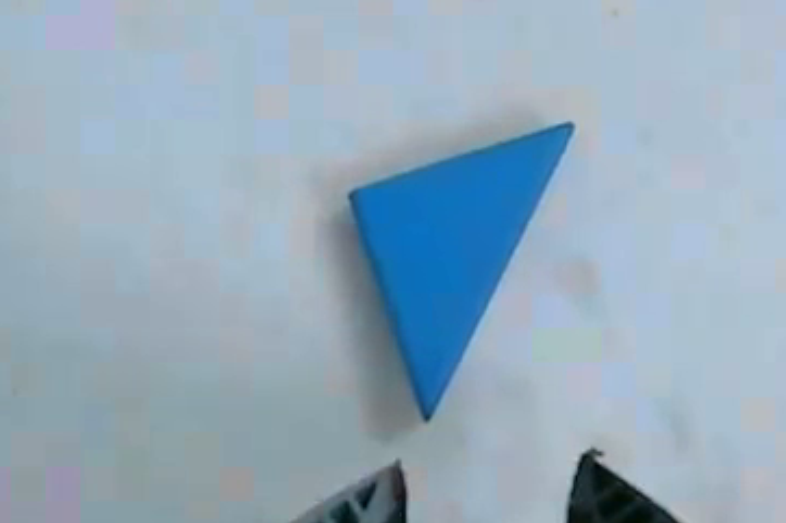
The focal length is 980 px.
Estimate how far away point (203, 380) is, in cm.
13.7
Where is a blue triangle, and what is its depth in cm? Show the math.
Pixel: (452, 250)
Edges: (350, 199), (502, 273)
Size in the image = sqrt((502 - 350)^2 + (273 - 199)^2) = 169 px
Physical size ≈ 2.3 cm
Distance = focal length * physical size / size in the image = 980 * 2.3 / 169 = 13.3 cm
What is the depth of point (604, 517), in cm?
11.5
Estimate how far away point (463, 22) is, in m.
0.142
